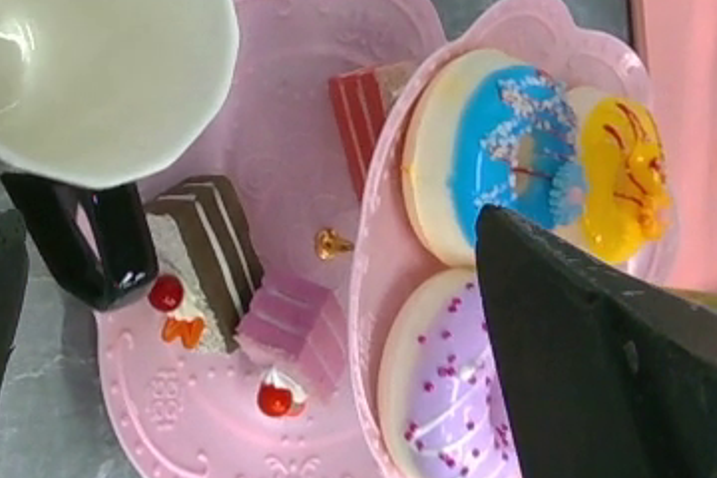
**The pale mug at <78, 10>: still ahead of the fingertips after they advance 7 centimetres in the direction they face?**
Yes.

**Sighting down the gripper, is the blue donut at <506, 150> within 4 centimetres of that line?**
No.

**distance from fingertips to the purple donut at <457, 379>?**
10.2 centimetres.

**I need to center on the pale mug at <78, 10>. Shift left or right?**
Left.

